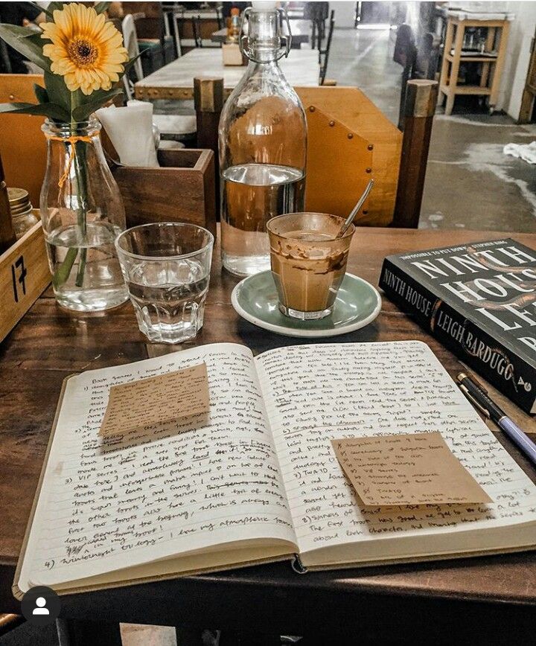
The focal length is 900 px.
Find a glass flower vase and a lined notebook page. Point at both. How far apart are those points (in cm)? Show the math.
Glass flower vase: pixel (82, 219), depth: about 73.6 cm
Lined notebook page: pixel (155, 475), depth: about 56.5 cm
Gap in the image plane: about 19.8 cm
Depth gap = 73.6 - 56.5 = 17.1 cm
Total distance = sqrt(gap in the image plane^2 + depth gap^2) = sqrt(19.8^2 + 17.1^2) = 26.2 cm
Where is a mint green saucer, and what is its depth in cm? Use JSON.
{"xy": [339, 321], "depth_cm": 72.9}
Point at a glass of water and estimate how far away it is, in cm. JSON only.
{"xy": [167, 277], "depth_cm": 71.7}
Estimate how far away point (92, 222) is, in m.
0.755
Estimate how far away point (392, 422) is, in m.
0.610
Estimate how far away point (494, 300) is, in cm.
71.1
